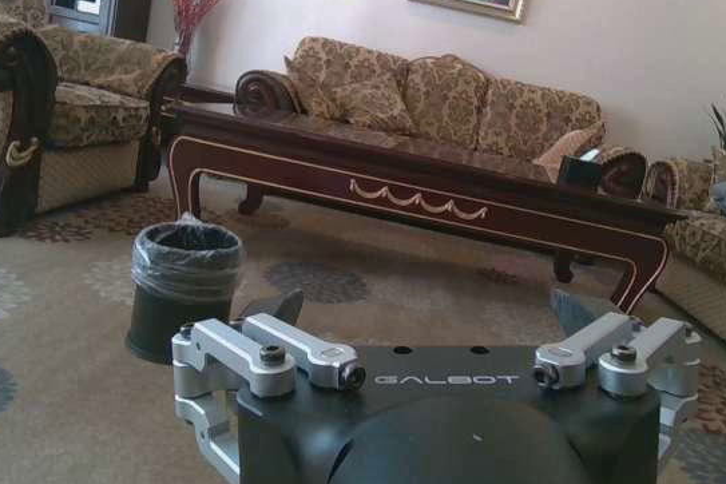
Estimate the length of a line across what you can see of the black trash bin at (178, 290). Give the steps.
Physical size ≈ 20.1 cm
Edge pixels: (135, 287), (231, 295)
Size in pixels = sqrt((231 - 135)^2 + (295 - 287)^2) = 96 px
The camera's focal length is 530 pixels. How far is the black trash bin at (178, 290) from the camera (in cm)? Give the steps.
Depth = focal length * physical size / size in pixels = 530 * 20.1 / 96 = 111.0 cm
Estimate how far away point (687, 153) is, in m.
3.675
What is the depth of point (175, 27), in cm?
356.9
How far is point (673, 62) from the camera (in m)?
3.631
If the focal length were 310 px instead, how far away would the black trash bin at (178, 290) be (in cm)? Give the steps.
Depth = focal length * physical size / size in pixels = 310 * 20.1 / 96 = 64.9 cm
